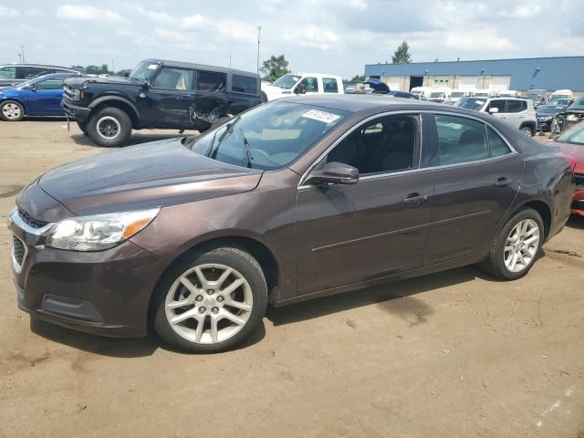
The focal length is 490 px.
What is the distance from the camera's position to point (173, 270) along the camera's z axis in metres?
2.86

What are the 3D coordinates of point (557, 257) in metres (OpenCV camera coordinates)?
(2.91, 0.42, 5.35)

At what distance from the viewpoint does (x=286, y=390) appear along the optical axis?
281cm

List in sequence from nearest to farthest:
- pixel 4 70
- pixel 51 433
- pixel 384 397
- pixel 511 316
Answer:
pixel 51 433 → pixel 384 397 → pixel 511 316 → pixel 4 70

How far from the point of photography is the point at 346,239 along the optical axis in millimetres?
3393

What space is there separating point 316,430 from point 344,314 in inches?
52.1

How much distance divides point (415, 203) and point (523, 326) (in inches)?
49.7

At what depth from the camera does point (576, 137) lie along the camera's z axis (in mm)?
7238

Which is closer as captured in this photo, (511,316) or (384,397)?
(384,397)

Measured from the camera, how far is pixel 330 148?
11.1ft

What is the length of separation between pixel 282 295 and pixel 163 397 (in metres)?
1.00

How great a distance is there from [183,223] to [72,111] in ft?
30.8

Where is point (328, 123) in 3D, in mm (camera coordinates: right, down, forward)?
(265, -702, 3594)

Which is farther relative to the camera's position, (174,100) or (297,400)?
(174,100)

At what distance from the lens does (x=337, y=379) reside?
2.93 metres

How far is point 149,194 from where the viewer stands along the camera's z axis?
2896 mm

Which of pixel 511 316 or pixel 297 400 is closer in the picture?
pixel 297 400

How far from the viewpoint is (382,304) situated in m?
3.97

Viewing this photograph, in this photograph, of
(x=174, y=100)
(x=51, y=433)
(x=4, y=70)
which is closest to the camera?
(x=51, y=433)

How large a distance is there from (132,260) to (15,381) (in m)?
0.94

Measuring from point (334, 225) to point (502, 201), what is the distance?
1751 millimetres

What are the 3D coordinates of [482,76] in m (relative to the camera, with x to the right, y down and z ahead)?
(25.34, -19.02, 65.00)

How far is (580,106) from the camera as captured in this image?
56.6ft
